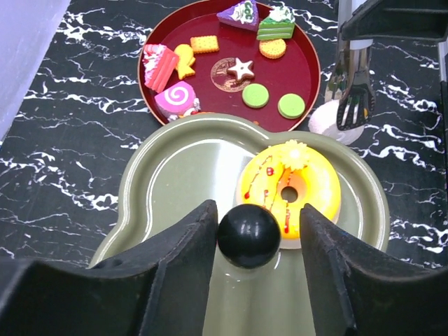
**Question:** Plotting raw top-origin pixel (x, y) centers on a standard y-up chart, which point sits nearer the chart's bottom, the black knob or the yellow donut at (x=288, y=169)?
A. the yellow donut
B. the black knob
**Answer:** A. the yellow donut

**Question:** To make the yellow donut as far from the camera as the black knob, which way would the yellow donut need to move, toward the camera or away from the camera?
A. away from the camera
B. toward the camera
**Answer:** B. toward the camera

